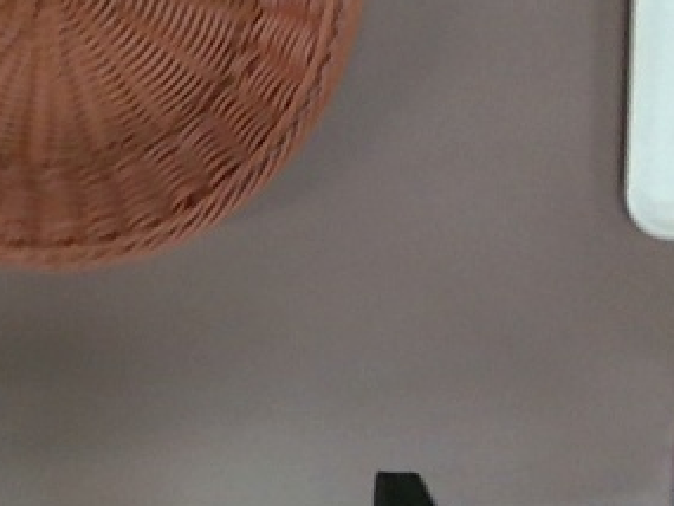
How far into the scene is pixel (x=656, y=24), counting from the camera? Answer in m.
0.505 m.
What's the depth of pixel (x=185, y=209) in this frame? Answer in m.
0.451 m.
Can you tell how far pixel (x=109, y=322) is from the camera? Answer in m.
0.537 m.
Distance between pixel (x=566, y=339) and pixel (x=185, y=209) please
Answer in m.
0.268 m.
Based on this photo, what's the distance between pixel (x=488, y=235) and pixel (x=604, y=296)? Answer in m.
0.088 m.
Distance of pixel (x=566, y=339) from the lens? Answer in m.
0.598 m.
